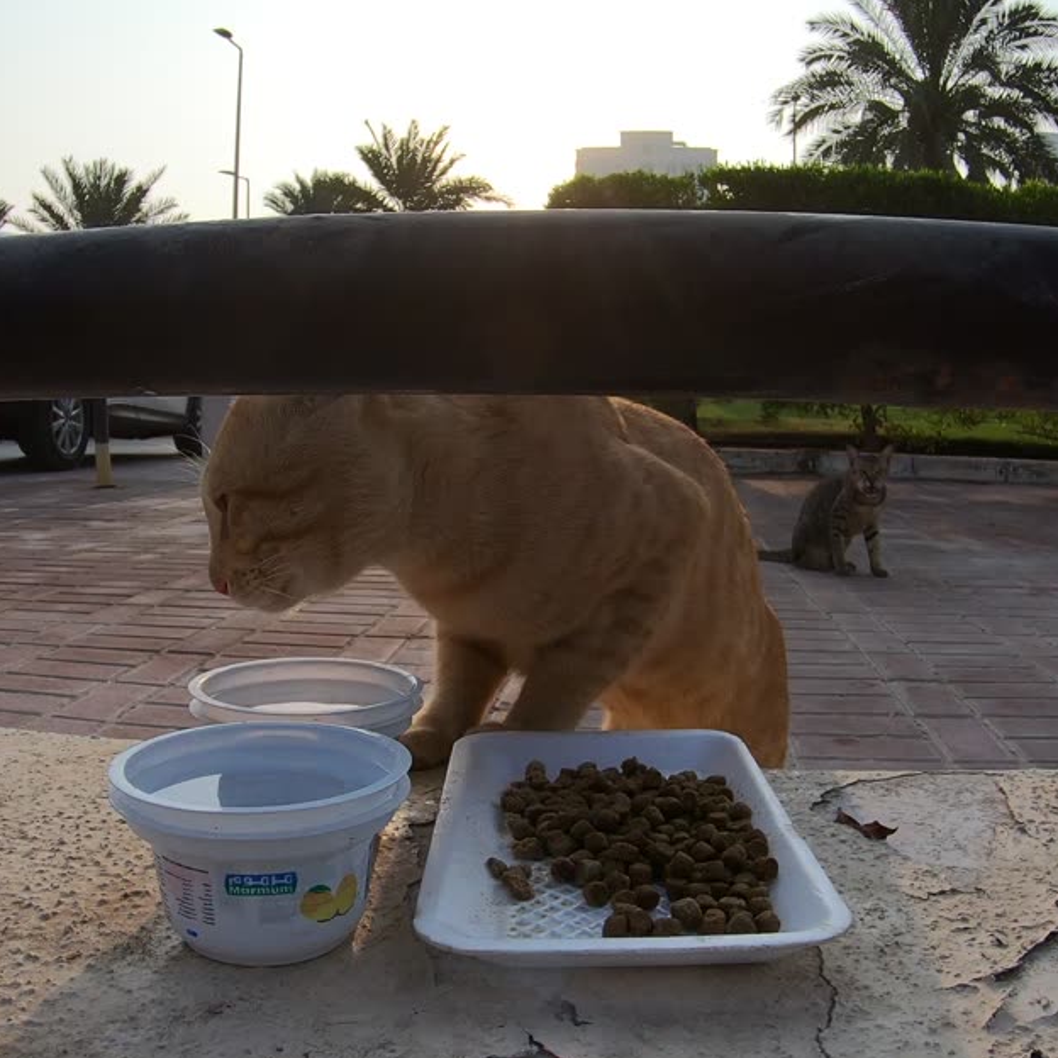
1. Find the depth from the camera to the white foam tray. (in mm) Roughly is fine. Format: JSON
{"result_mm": 585}
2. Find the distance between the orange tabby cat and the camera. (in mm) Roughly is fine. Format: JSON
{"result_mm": 767}
